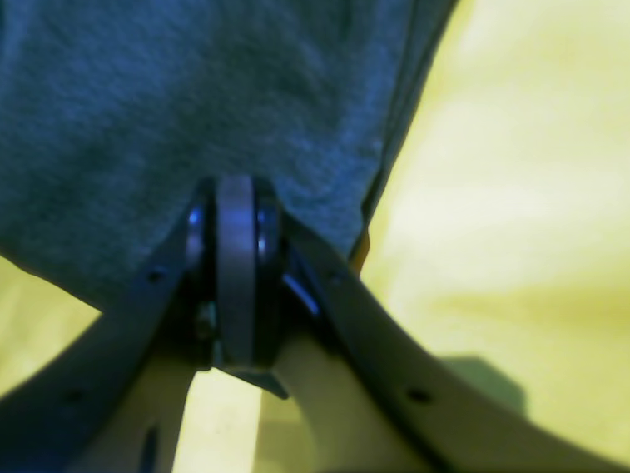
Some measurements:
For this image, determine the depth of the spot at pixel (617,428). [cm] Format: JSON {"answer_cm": 15.0}
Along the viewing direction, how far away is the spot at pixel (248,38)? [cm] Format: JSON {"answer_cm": 17.3}
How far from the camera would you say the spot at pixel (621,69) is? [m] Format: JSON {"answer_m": 0.159}
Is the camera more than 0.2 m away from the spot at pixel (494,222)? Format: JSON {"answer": false}
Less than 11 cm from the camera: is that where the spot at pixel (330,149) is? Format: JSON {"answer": false}
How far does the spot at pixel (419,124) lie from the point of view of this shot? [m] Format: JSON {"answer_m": 0.172}
